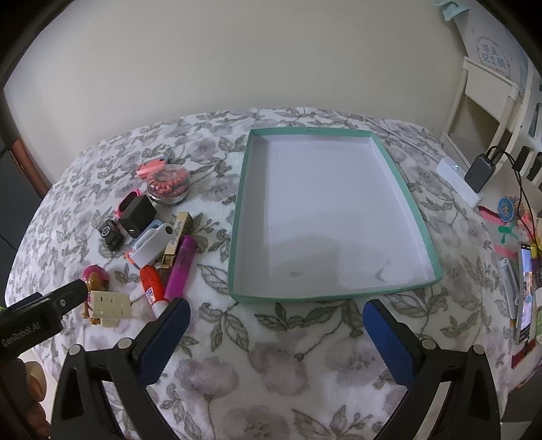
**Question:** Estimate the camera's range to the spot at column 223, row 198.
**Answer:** Around 29.0 centimeters.

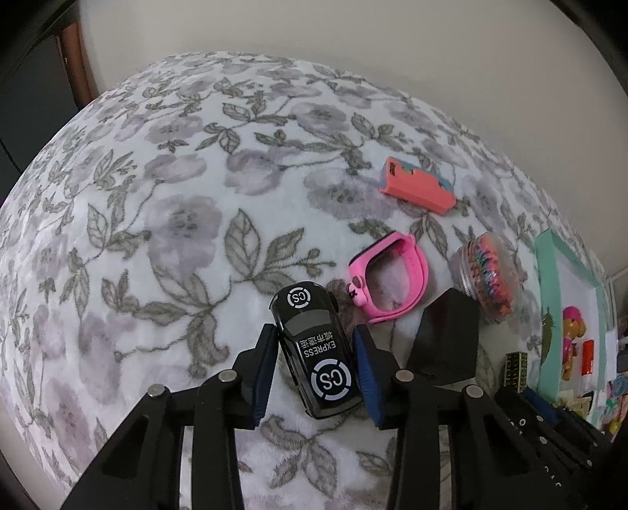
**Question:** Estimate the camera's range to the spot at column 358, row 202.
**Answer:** Around 18.8 centimeters.

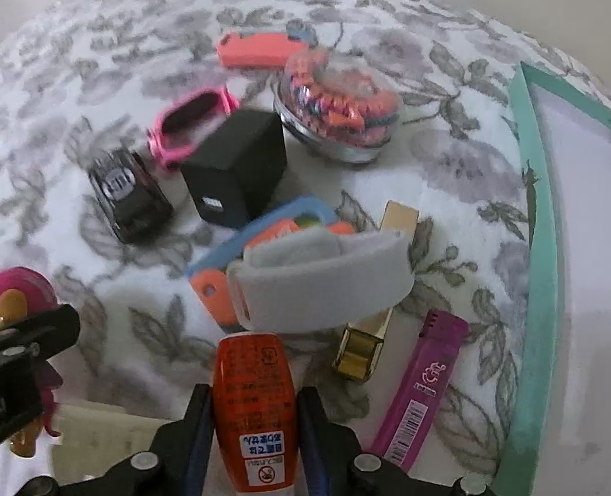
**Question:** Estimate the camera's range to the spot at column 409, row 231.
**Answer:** Around 15.4 centimeters.

